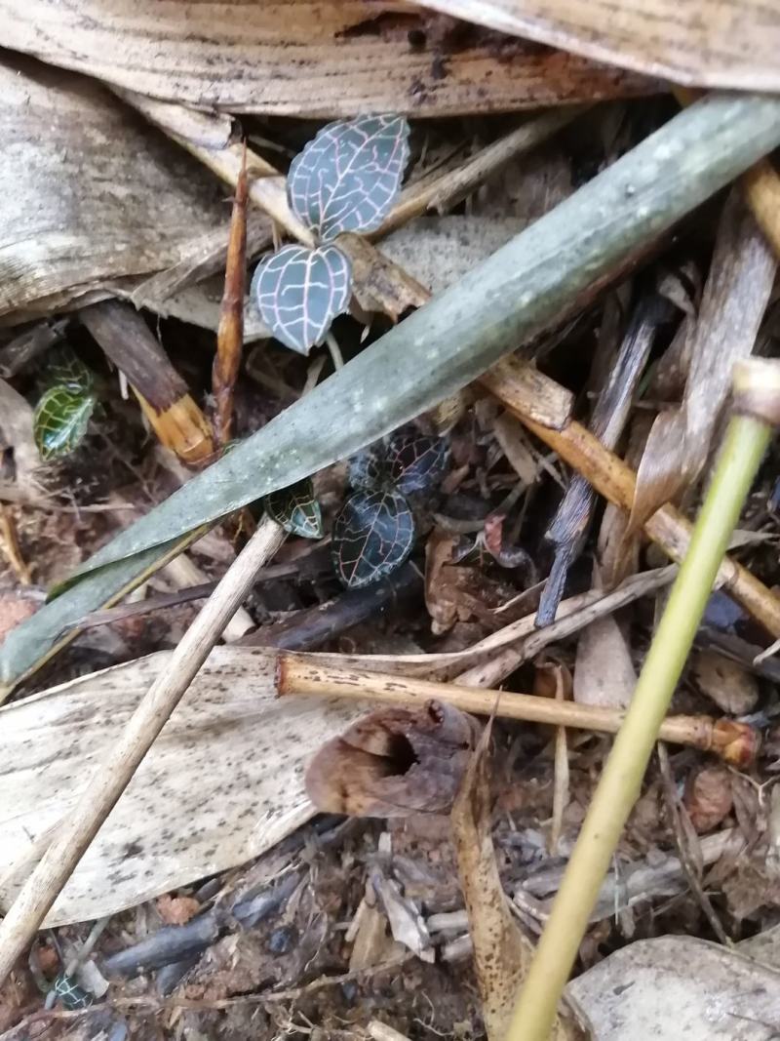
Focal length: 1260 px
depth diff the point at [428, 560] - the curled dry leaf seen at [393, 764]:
3.8cm
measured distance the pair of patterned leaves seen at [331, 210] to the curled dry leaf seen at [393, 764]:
9.8cm
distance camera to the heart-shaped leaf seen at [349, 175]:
22.1cm
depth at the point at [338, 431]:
22.1cm
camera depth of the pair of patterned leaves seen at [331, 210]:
22.4cm
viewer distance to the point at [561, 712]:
24.0cm
